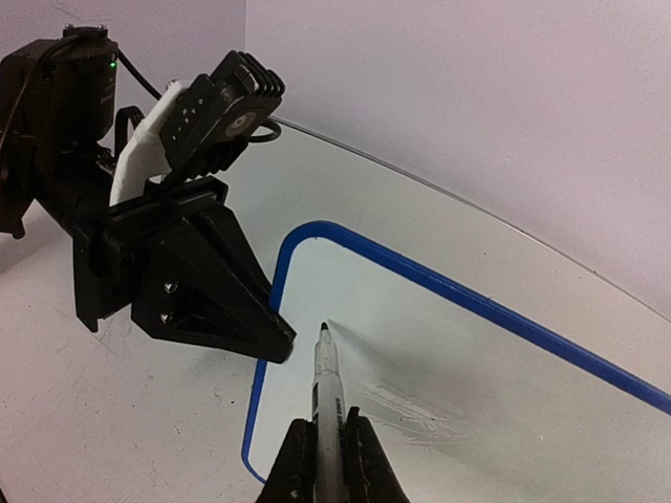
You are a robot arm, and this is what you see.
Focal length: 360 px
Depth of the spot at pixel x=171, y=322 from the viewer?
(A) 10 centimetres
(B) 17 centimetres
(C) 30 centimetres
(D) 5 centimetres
B
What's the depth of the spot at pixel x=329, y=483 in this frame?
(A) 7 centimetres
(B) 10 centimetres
A
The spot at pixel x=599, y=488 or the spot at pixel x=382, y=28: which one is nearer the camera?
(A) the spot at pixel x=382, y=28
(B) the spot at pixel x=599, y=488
B
